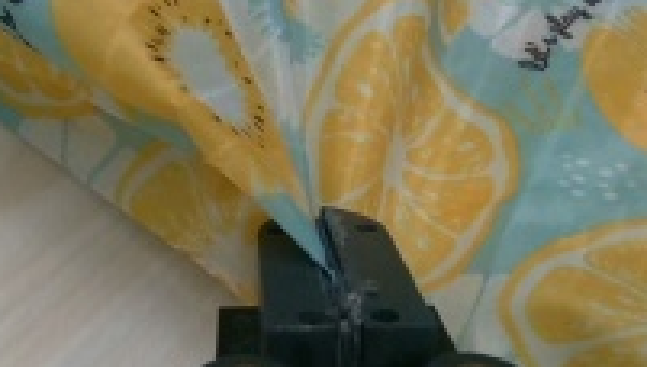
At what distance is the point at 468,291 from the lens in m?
0.12

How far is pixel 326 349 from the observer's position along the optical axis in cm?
8.0

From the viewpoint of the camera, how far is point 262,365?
74 millimetres

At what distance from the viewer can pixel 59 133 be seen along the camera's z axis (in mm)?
132

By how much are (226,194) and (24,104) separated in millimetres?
52

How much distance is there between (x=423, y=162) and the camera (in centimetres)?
13.5

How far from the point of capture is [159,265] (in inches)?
4.31

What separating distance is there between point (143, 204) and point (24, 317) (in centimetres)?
2.9

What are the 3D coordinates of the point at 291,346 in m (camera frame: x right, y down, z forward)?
(-0.004, 0.019, 0.079)

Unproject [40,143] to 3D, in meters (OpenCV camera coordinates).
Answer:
(-0.057, -0.008, 0.135)

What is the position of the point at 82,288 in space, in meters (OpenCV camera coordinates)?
(-0.043, 0.019, 0.121)

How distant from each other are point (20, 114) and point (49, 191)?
0.057 ft

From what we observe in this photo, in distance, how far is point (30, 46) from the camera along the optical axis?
123 millimetres

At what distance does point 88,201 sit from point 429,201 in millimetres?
64

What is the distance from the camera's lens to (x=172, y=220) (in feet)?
0.37

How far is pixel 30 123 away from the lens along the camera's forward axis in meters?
0.13
